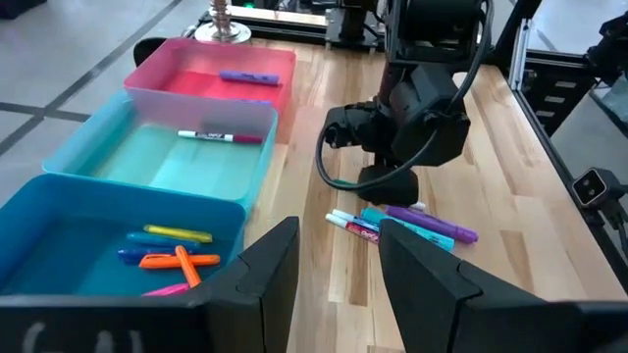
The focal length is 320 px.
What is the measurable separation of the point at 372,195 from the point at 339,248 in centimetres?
8.7

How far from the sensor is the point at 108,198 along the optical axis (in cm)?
37.7

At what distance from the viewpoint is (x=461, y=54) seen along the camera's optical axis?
0.946ft

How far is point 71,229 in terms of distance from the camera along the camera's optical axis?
38.9cm

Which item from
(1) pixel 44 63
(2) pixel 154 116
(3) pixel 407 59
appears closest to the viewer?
(3) pixel 407 59

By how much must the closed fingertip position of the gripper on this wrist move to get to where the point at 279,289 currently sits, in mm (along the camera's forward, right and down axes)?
(-40, -18, 5)

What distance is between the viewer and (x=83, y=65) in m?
2.21

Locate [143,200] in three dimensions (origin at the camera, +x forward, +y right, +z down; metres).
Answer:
(0.369, -0.201, 0.025)

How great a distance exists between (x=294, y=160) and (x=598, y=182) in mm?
438

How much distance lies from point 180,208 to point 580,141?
241.9 cm

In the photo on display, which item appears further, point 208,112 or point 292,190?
point 208,112

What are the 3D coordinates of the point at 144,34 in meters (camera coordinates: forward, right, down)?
(2.574, -1.399, -1.181)

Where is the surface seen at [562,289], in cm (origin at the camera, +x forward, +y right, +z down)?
(38.0, 29.8, 13.4)

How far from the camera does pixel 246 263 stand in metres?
0.07

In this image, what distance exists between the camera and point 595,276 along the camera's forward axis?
39.6cm

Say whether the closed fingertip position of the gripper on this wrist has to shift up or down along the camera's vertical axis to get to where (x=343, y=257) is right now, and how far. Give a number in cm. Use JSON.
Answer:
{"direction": "down", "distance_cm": 7.7}

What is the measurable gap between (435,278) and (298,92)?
59.8cm

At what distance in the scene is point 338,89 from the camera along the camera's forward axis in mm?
649

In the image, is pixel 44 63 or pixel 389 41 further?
pixel 44 63

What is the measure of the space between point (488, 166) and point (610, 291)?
0.22m

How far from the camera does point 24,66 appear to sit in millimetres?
2150

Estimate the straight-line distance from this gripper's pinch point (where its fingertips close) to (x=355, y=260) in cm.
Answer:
29.5

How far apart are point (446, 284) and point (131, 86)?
0.58 m

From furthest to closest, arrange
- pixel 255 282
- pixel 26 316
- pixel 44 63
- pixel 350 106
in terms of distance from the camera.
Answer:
pixel 44 63
pixel 350 106
pixel 255 282
pixel 26 316

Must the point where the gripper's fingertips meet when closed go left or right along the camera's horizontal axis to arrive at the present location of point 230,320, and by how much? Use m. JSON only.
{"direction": "left", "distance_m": 0.021}

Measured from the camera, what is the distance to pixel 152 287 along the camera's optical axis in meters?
0.35

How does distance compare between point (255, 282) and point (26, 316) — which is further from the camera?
point (255, 282)
